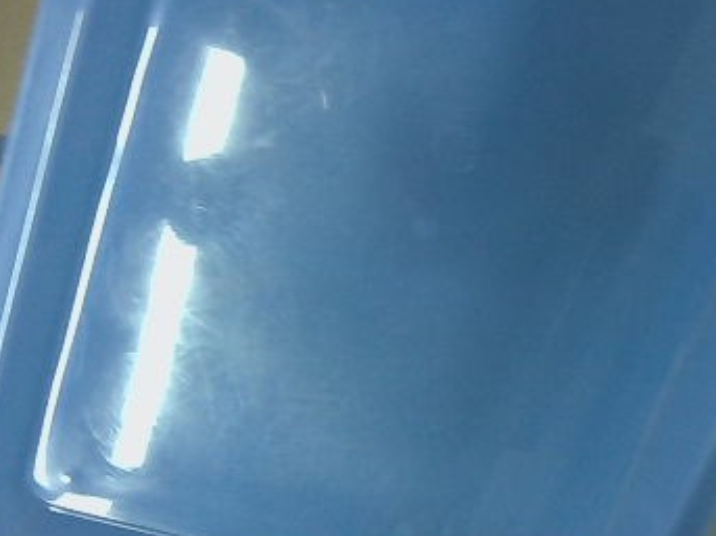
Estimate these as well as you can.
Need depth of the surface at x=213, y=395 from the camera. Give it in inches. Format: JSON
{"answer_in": 13.7}
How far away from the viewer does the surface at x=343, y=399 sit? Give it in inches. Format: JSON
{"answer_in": 13.7}
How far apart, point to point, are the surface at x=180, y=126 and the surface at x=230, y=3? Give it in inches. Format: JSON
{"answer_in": 1.7}
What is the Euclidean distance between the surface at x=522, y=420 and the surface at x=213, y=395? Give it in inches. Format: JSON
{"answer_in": 4.4}
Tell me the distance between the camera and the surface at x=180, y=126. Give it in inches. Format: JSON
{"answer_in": 12.6}
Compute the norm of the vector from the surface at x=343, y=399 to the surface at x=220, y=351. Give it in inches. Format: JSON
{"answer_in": 1.8}
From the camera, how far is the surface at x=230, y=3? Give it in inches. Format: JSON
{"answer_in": 12.2}
